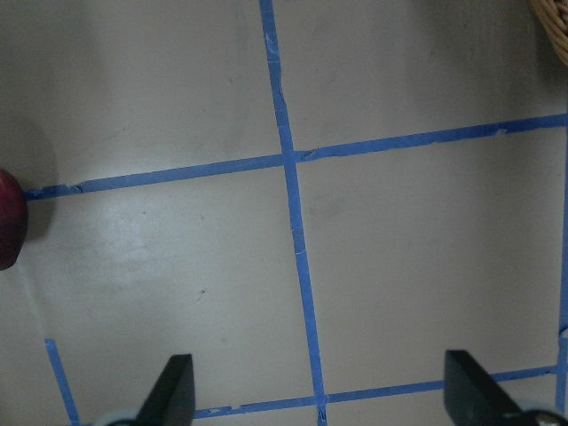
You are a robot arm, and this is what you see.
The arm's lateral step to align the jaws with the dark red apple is 0.231 metres left.
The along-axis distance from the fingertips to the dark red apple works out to 0.174 metres.
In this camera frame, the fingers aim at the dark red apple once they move up.
